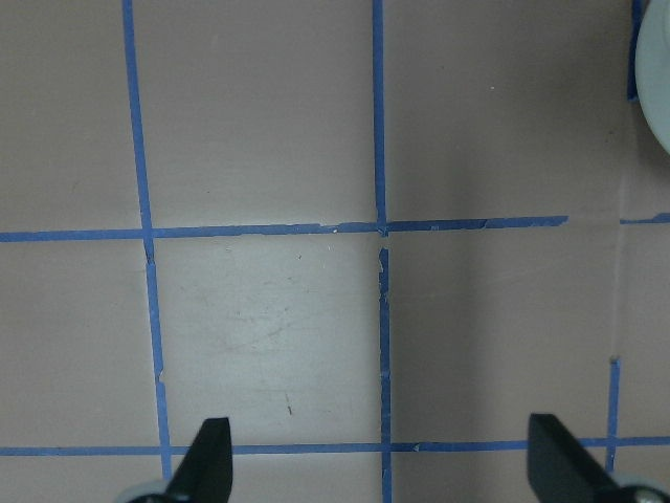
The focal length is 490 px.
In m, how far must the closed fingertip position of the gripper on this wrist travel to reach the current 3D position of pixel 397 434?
0.389

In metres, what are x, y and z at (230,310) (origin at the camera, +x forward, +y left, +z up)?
(0.504, 0.111, -0.059)

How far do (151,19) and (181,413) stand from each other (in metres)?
0.400

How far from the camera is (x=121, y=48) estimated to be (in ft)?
1.531

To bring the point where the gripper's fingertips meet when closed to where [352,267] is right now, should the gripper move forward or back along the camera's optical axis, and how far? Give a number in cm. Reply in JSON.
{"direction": "forward", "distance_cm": 33.4}

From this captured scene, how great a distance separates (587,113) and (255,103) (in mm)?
321

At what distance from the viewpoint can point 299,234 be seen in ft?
1.609

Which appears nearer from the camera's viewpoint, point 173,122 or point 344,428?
point 173,122

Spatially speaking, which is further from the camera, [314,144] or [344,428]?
[344,428]

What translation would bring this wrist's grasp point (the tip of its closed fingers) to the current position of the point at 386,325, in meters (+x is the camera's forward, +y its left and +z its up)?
(0.343, -0.038, -0.017)

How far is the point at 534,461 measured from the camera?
141mm

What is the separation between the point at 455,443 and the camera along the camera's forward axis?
52.1 cm

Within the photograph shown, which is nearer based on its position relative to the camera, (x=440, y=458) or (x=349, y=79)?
(x=349, y=79)

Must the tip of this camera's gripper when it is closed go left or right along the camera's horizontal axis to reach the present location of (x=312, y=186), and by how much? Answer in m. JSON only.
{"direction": "left", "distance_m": 0.038}

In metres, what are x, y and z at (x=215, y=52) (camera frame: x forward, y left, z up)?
(0.466, 0.118, 0.192)

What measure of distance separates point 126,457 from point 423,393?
33.2cm

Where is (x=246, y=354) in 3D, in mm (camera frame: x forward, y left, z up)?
(510, 96, -106)

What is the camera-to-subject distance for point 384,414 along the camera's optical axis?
51.8cm

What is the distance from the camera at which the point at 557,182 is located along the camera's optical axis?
478 mm

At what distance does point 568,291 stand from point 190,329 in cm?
39.2

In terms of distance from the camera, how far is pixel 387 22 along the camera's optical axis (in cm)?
45.8

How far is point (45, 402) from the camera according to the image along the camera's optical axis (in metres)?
0.524

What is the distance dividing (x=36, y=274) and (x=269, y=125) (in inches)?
11.33

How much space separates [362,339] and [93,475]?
336 mm

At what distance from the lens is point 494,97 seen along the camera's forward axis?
0.467 meters
